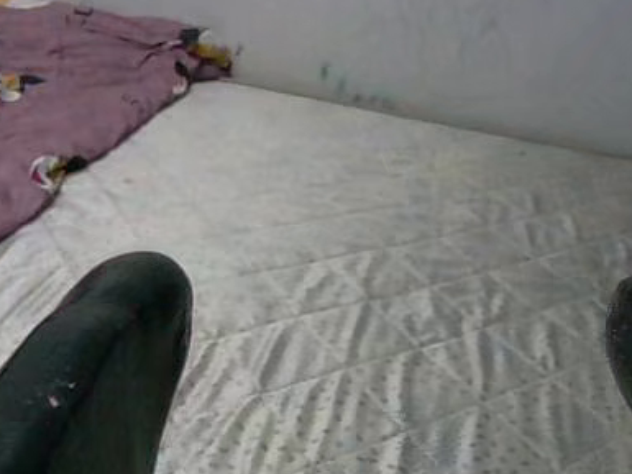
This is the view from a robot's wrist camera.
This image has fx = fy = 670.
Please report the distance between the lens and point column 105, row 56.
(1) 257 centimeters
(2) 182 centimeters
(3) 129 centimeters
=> (3)
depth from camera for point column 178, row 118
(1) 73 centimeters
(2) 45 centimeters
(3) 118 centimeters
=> (3)
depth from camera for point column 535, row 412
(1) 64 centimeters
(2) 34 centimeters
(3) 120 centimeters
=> (1)
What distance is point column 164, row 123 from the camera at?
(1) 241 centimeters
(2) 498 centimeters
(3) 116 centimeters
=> (3)
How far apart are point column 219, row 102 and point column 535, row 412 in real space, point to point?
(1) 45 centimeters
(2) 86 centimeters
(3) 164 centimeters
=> (2)
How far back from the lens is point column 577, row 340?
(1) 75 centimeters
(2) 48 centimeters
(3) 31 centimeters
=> (1)
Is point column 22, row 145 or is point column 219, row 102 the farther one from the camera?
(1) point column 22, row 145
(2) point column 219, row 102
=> (2)
